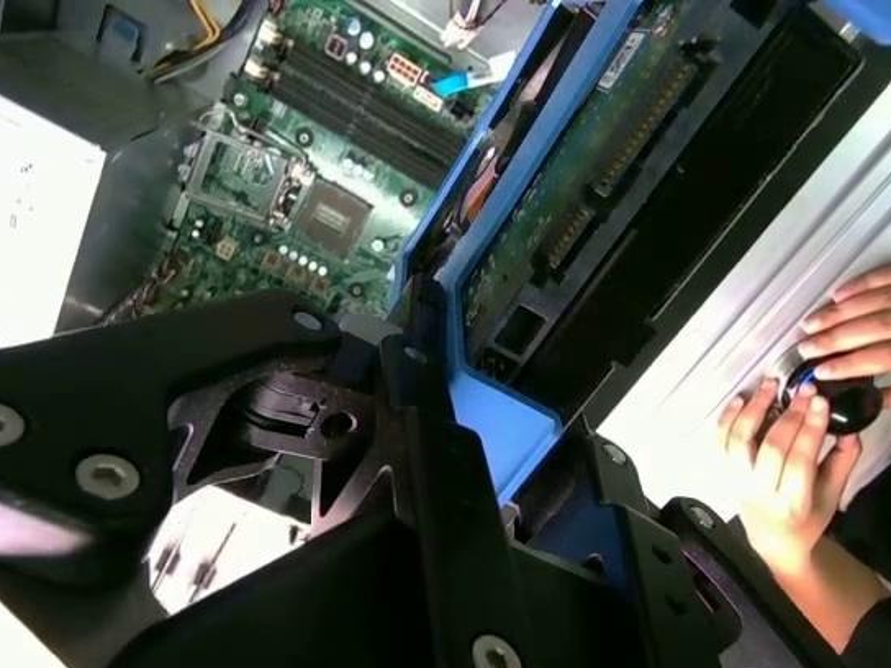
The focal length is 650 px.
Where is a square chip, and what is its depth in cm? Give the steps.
Position in the image: (331, 220)
Edges: (303, 201), (360, 233)
Size in pixels = √((360 - 303)² + (233 - 201)²) = 65 px
Actual size ≈ 4.2 cm
Distance from the camera = focal length × actual size / size in pixels = 650 × 4.2 / 65 = 42.0 cm
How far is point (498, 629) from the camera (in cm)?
6.9
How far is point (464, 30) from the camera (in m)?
0.371
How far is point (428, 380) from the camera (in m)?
0.116
